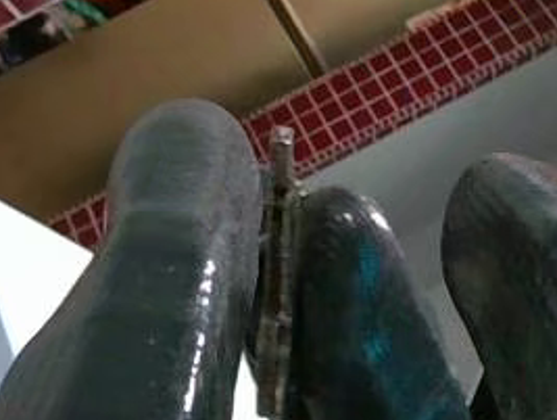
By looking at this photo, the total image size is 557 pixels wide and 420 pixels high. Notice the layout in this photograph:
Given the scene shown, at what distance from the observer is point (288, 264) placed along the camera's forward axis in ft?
0.327

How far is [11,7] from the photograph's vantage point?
0.922 m

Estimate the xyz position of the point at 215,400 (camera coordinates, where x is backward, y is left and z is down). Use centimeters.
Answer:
(-6.3, 0.5, 1.4)

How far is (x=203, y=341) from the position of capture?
6.3cm

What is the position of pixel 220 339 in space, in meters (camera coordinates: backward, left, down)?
(-0.065, 0.005, 0.010)

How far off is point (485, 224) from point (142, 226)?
36 mm

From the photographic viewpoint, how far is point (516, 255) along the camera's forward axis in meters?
0.080

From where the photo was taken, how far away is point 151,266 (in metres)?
0.067

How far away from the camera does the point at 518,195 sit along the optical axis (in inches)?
3.34

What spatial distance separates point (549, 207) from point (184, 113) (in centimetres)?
4.5

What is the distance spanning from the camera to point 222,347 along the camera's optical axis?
0.066 metres

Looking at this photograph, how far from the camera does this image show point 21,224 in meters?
0.535

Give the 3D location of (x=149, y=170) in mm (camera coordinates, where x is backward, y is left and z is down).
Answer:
(-85, 13, -4)

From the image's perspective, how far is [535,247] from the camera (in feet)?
0.249
